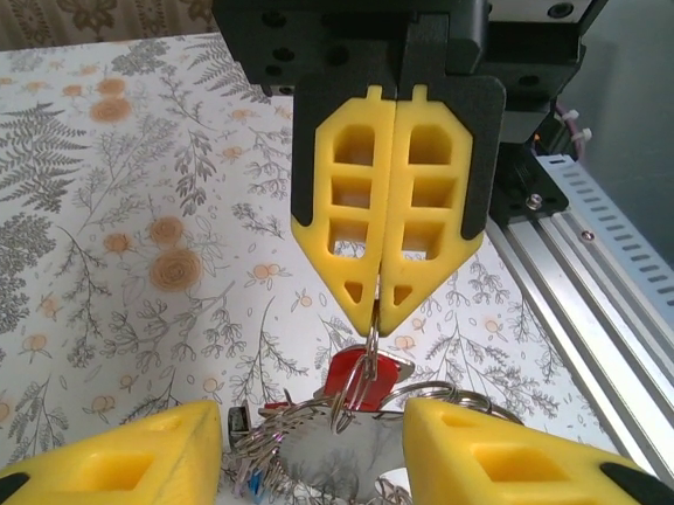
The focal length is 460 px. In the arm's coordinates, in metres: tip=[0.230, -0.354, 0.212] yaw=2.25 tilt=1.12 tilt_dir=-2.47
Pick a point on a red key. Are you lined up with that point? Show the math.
Red key: at (381, 380)
Where the gripper would land if it went straight down: below the image
Gap right in the image ≈ 0.022 m
Gap up in the image ≈ 0.026 m
Image right, in the arm's axes = (cos(yaw), sin(yaw)) = (cos(2.25), sin(2.25)) = (-0.628, 0.778)
Image up, in the arm's axes = (-sin(yaw), cos(yaw)) = (-0.778, -0.628)
Move = gap right × image right + gap up × image up = 0.022 × (-0.628, 0.778) + 0.026 × (-0.778, -0.628) = (-0.034, 0.001) m
New position = tip + move = (0.230, -0.354) + (-0.034, 0.001) = (0.196, -0.353) m
Length of the move = √((-0.034)² + 0.001²) = 0.034 m
Lined up (within 0.02 m)? 0.034 ≥ 0.02, so no
